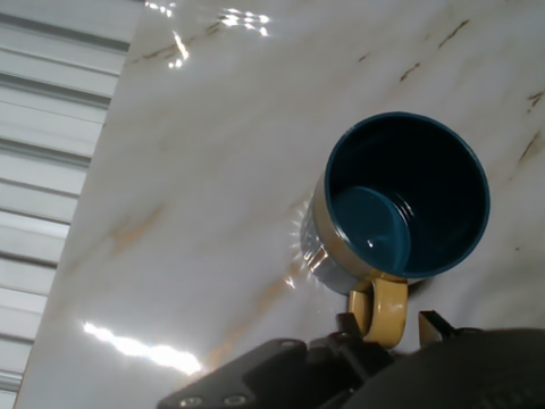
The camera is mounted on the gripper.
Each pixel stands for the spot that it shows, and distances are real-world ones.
Q1. How long would a straight line from the spot at x=200, y=220 to the spot at x=536, y=239 be?
A1. ~0.233 metres

Q2. is the spot at x=200, y=220 further away than 0.7 metres from cam
True or false?
A2. false

Q3. Which is closer: the spot at x=457, y=99, the spot at x=166, y=353?
A3. the spot at x=166, y=353

Q4. Is the spot at x=72, y=114 out past 0.9 metres from the camera? True or false?
A4. false

Q5. Kindly provide the distance between the spot at x=321, y=319 and the spot at x=266, y=248.
A5. ~0.058 metres

Q6. So how far away from us is the spot at x=266, y=248 in this picture?
A6. ~0.334 metres

Q7. The spot at x=536, y=239 — depth?
A7. ~0.352 metres

Q8. How far does the spot at x=321, y=319 lie from the point of view of this shot?
A8. ~0.324 metres

